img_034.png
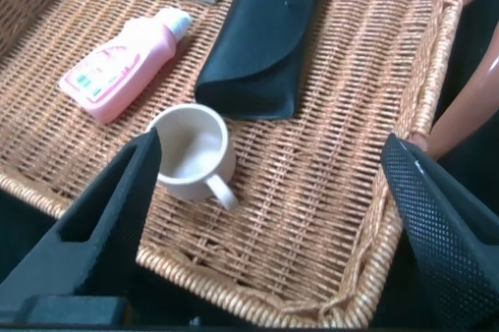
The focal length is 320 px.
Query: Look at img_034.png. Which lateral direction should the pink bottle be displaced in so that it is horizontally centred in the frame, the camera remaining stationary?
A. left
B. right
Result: B.
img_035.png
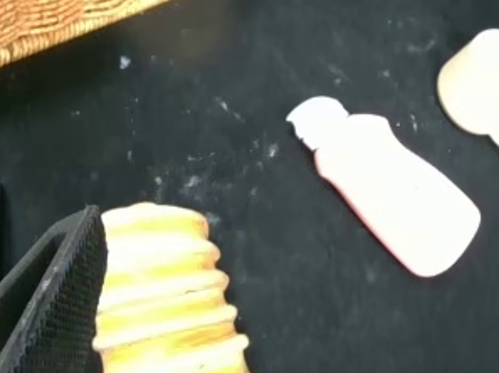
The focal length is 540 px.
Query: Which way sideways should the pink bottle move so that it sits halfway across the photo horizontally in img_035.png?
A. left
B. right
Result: A.
